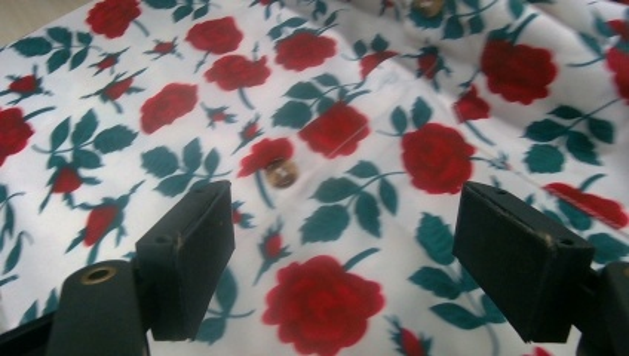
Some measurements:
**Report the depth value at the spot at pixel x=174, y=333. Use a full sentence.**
The spot at pixel x=174, y=333 is at a depth of 6.4 centimetres.

